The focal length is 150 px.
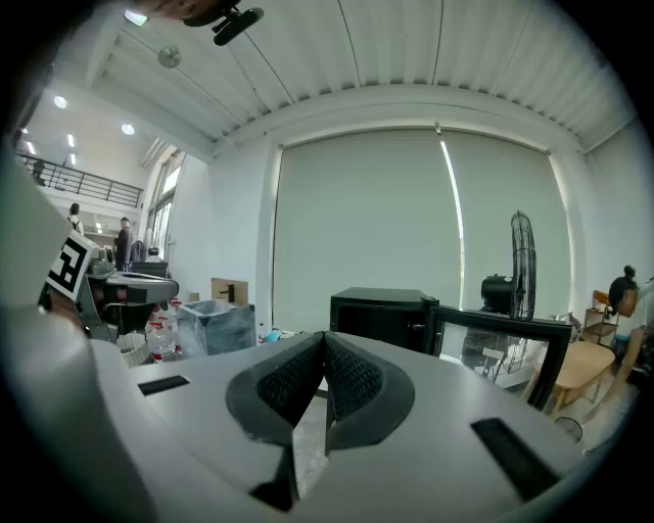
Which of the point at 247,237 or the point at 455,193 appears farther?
the point at 247,237

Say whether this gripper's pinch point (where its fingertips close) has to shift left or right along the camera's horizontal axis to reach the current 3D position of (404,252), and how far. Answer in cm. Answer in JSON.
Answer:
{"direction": "right", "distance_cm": 62.7}

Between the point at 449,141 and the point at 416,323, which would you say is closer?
the point at 416,323

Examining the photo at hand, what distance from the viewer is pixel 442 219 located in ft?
3.502

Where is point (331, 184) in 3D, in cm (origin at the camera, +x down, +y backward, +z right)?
(-70.6, -138.2, 4.3)

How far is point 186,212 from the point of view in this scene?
1.898m

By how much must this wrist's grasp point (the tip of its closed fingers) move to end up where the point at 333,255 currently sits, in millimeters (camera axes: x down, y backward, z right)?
(-78, -1247, 64)

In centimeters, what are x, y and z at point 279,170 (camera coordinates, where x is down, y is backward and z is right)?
(-102.8, -160.5, -55.1)

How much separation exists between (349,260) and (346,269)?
0.075 metres

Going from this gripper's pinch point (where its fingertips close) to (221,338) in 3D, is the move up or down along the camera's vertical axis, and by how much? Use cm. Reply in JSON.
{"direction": "down", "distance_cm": 54.7}

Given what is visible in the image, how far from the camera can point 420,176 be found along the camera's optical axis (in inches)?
44.37

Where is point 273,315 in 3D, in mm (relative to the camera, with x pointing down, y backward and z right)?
(605, -1548, -575)

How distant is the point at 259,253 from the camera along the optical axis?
1.406 meters

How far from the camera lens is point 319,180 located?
1.426 meters

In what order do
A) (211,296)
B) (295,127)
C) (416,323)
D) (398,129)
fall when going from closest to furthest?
(416,323) < (398,129) < (295,127) < (211,296)

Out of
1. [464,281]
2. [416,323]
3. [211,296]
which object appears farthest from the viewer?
[211,296]

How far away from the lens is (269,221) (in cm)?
153.1

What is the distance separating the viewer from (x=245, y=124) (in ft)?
4.729

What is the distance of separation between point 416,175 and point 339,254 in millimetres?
981

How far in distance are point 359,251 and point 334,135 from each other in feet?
4.172

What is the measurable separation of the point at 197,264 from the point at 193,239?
38.1 centimetres

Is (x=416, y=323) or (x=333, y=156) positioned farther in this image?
(x=333, y=156)

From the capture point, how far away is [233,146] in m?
1.562

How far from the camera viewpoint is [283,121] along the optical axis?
1317 mm

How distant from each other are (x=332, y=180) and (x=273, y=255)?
96.5cm

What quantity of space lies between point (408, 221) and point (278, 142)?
5.505 feet

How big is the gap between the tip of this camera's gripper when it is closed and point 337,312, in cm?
50.2
